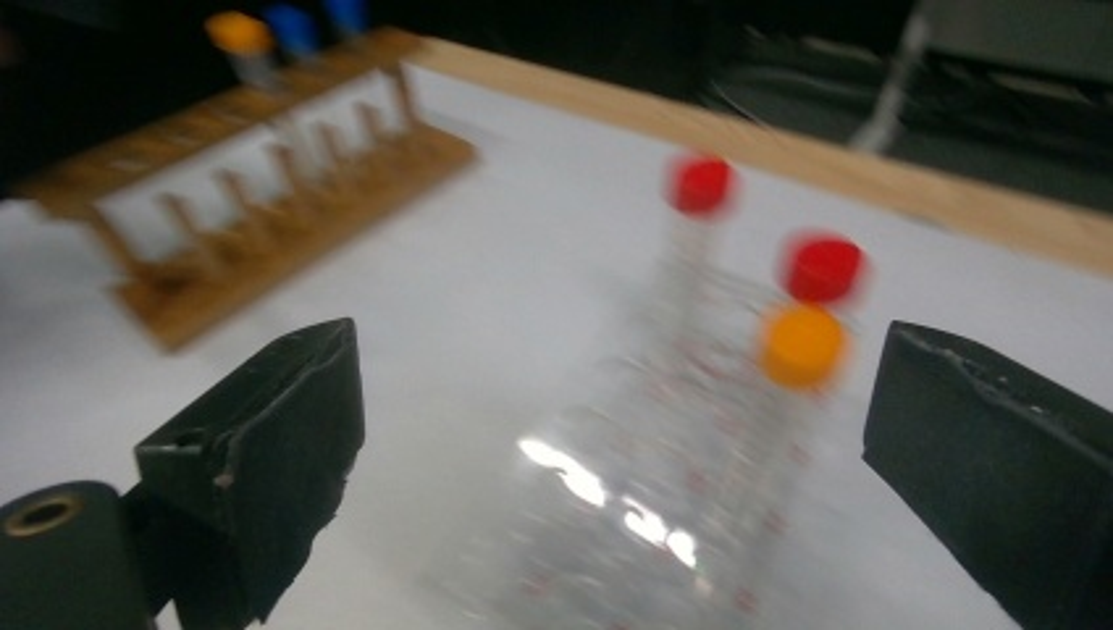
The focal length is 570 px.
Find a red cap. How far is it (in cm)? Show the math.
Position in the image: (825, 255)
Edges: (786, 270), (859, 270)
Apparent span = 859 - 786 = 73 px
True span ≈ 1.8 cm
Distance from the camera = focal length · true span / apparent span = 570 · 1.8 / 73 = 14.1 cm
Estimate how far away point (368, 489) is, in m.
0.25
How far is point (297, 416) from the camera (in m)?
0.07
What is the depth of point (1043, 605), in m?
0.06
